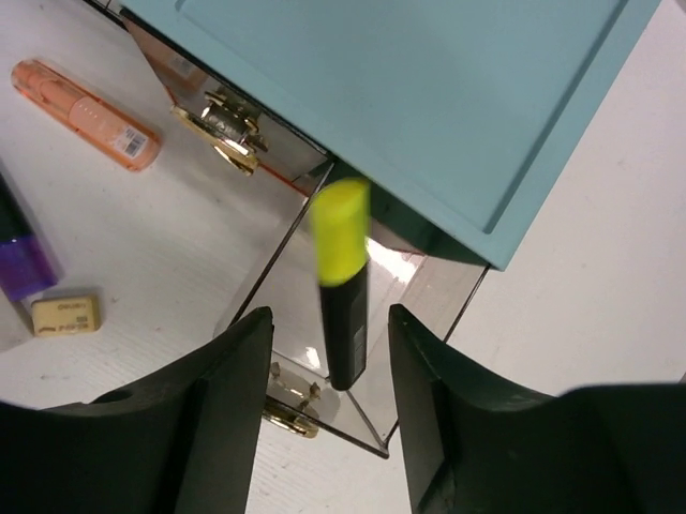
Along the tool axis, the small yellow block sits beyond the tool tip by 6 centimeters.
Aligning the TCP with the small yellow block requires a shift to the left.
